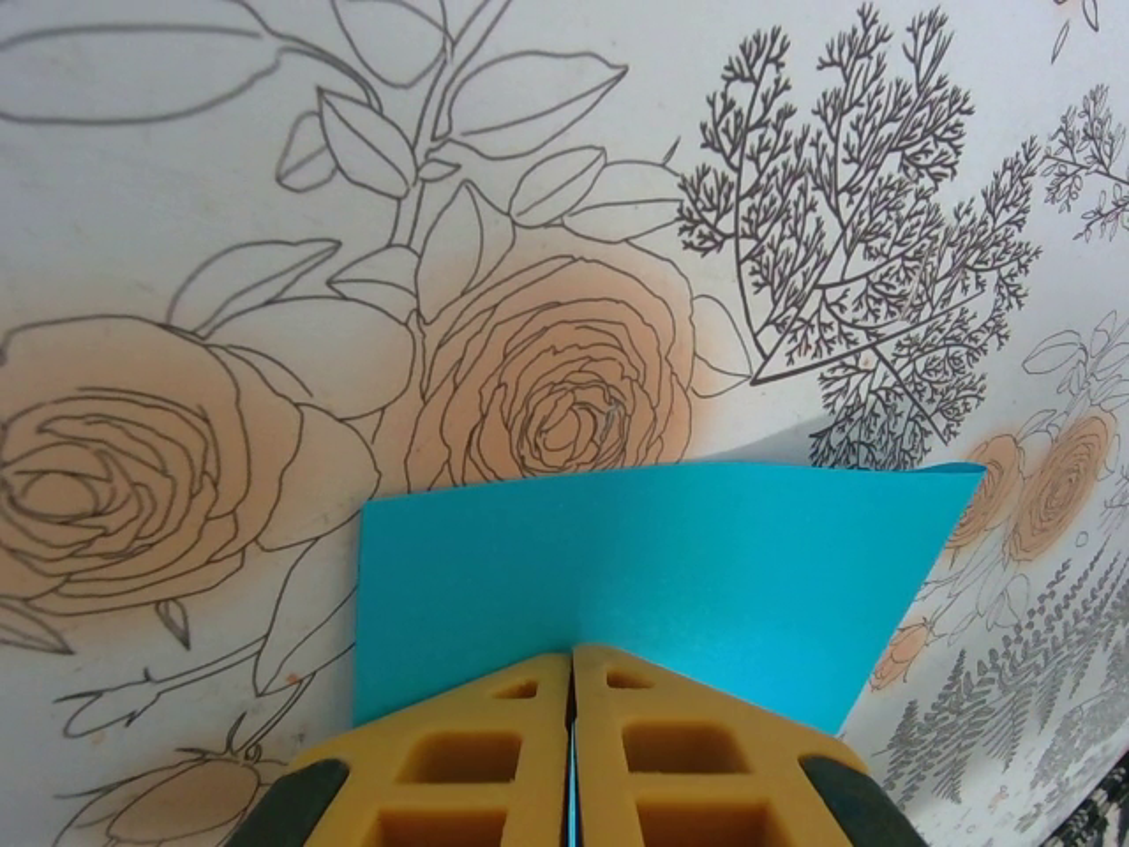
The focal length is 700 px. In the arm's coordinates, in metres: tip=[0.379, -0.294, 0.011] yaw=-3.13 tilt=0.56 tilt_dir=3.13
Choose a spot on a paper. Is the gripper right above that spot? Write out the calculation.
Paper: pixel (762, 581)
Going straight down, the gripper lands at: (566, 677)
Offset right in the picture ≈ 0.029 m
Offset up in the picture ≈ 0.009 m
Picture right, in the arm's axes = (cos(yaw), sin(yaw)) = (cos(-3.13), sin(-3.13)) = (-1.000, -0.012)
Picture up, in the arm's axes = (-sin(yaw), cos(yaw)) = (0.012, -1.000)
Move = offset right × picture right + offset up × picture up = 0.029 × (-1.000, -0.012) + 0.009 × (0.012, -1.000) = (-0.029, -0.009) m
Goal = tip + move = (0.379, -0.294) + (-0.029, -0.009) = (0.350, -0.303) m
Length of the move = √((-0.029)² + (-0.009)²) = 0.030 m
Lined up (within 0.02 m)? 0.030 ≥ 0.02, so no
